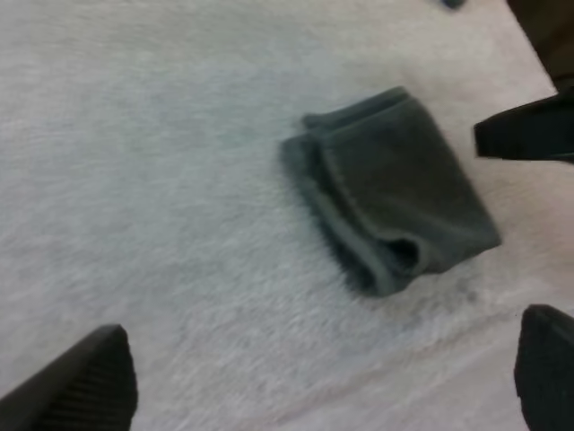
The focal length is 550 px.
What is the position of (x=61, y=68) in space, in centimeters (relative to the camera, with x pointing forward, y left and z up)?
(31.6, 13.6, 9.0)

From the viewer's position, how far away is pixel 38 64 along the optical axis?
1.018 ft

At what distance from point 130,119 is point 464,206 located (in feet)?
0.840

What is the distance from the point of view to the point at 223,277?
312 mm

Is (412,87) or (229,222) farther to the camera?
(412,87)

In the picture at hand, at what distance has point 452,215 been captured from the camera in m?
0.417

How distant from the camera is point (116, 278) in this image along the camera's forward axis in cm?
28.4

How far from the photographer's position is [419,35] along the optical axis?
491 millimetres

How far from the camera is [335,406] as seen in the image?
316 mm

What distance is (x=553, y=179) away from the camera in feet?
1.663

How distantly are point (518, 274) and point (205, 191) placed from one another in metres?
0.259

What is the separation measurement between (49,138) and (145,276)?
0.297 ft

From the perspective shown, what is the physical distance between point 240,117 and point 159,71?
58 mm

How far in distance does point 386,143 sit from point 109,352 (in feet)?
1.155

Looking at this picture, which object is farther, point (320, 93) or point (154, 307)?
point (320, 93)

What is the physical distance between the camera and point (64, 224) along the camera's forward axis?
0.928ft

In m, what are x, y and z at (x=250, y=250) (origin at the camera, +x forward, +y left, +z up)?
(0.327, 0.029, -0.015)

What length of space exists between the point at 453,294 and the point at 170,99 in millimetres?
235

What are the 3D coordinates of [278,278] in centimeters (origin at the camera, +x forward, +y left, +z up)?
(32.9, 1.2, -3.2)

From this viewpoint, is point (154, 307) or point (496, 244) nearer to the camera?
point (154, 307)

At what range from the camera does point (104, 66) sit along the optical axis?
12.97 inches
